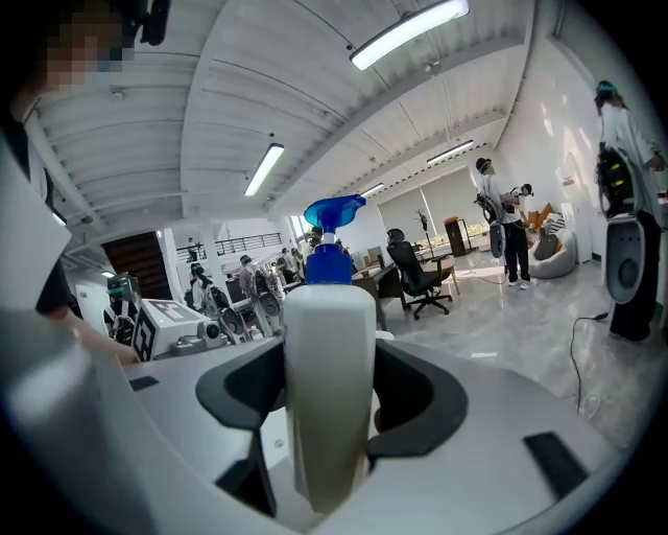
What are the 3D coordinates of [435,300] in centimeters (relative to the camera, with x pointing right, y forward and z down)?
(145.9, 193.3, 52.5)

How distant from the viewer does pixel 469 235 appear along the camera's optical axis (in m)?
4.022

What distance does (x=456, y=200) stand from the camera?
4039mm

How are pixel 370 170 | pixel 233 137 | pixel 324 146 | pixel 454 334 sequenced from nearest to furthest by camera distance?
pixel 454 334
pixel 233 137
pixel 324 146
pixel 370 170

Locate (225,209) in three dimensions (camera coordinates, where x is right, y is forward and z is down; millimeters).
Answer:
(-2338, 3042, -1186)

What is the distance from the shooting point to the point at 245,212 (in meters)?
3.404

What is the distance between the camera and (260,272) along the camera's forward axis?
2.708m

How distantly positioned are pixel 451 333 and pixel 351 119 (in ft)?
9.744

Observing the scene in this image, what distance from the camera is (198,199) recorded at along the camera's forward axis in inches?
93.36

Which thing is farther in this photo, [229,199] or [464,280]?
[229,199]

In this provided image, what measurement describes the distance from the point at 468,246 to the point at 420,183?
2.559 metres

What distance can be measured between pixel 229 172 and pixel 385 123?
2.719 meters

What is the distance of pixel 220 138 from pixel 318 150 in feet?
4.902

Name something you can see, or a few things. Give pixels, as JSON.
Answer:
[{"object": "bottle", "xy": [328, 344]}]

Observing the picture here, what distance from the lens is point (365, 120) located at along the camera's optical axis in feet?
5.497

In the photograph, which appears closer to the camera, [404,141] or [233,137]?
[233,137]

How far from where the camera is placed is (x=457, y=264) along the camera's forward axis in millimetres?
3333

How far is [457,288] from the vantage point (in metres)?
1.986
